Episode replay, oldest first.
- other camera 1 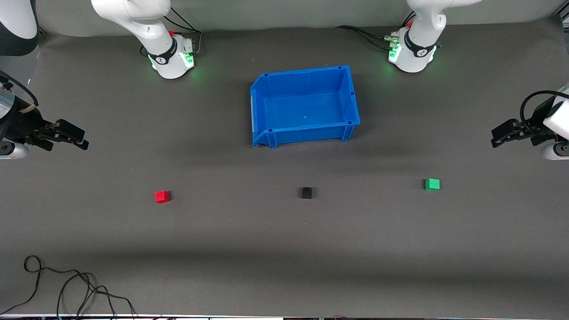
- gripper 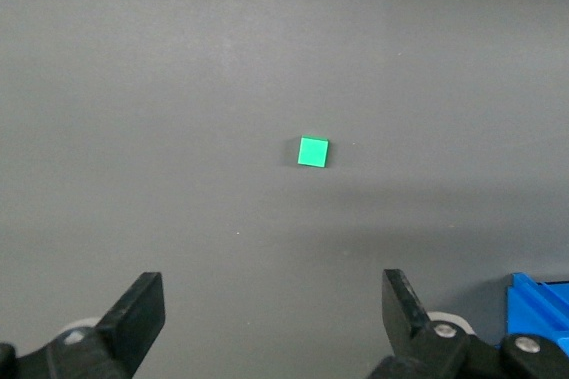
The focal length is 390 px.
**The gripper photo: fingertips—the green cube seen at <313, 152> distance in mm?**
371

